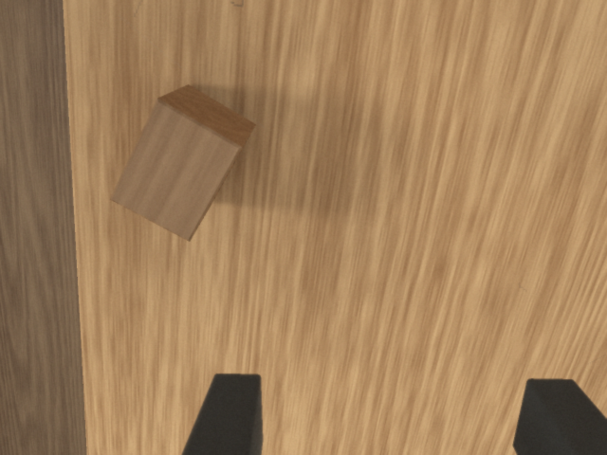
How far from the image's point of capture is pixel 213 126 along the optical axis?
12.3 cm

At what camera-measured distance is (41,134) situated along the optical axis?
3.414 feet

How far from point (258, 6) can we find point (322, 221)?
0.221 ft

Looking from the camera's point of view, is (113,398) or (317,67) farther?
(113,398)

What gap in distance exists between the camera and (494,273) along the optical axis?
168mm

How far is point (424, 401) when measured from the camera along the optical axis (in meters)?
0.189

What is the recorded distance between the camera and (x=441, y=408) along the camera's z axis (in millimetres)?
190

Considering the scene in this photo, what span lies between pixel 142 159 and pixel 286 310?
78mm

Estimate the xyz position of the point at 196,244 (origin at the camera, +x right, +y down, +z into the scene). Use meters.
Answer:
(-0.036, 0.006, 0.166)

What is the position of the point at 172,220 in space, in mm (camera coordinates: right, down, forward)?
(-34, -2, 128)

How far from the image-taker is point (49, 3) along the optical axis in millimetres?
945

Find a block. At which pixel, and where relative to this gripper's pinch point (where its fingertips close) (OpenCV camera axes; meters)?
(181,160), offset (-0.044, -0.047, 0.041)

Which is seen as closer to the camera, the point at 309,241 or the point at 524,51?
the point at 524,51

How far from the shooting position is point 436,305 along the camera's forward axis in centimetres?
17.3

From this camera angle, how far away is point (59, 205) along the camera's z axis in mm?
1100

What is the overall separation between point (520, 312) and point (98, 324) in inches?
5.95

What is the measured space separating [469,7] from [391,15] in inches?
0.85

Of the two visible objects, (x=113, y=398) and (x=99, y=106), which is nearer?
(x=99, y=106)
